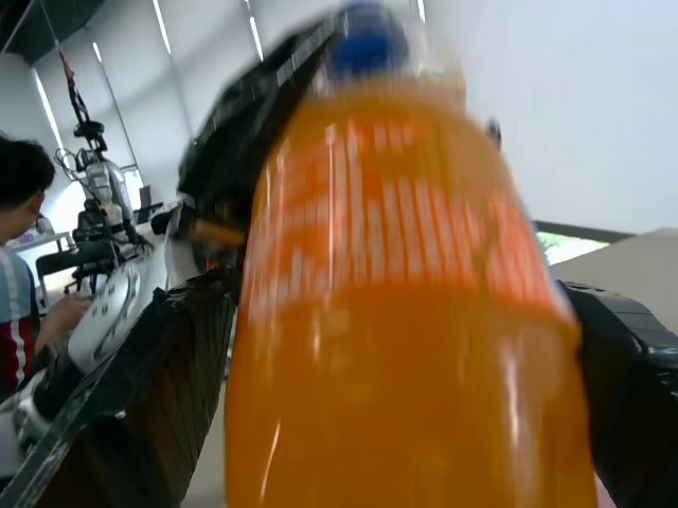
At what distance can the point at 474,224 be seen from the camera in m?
0.067

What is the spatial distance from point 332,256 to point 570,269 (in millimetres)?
774

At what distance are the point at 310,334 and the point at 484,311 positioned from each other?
25 mm

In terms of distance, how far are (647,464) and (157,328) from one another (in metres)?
0.078

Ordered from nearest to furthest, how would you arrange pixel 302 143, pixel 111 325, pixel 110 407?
pixel 110 407
pixel 302 143
pixel 111 325

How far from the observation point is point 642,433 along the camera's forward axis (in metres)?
0.061

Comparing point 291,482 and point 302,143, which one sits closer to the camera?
point 291,482

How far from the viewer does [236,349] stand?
0.071m

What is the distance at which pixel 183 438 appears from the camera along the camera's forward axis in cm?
6.9

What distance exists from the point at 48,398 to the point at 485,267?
0.878 ft

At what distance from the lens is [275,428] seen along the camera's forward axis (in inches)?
2.37

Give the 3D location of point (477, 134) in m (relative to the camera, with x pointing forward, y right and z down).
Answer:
(0.081, 0.028, -0.023)

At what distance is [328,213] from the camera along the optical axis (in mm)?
69

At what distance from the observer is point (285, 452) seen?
0.193ft

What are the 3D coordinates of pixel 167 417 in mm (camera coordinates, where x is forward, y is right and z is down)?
(65, -26, 26)

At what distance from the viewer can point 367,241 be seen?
0.065 meters

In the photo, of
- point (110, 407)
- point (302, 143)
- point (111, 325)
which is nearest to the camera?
point (110, 407)

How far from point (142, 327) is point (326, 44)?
71 mm

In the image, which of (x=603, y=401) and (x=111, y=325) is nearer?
(x=603, y=401)

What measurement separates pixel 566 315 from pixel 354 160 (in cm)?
4.4

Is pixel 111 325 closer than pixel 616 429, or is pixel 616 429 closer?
pixel 616 429

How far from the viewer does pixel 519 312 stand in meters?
0.062

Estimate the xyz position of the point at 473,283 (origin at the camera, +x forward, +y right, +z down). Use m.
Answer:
(0.062, 0.021, 0.004)
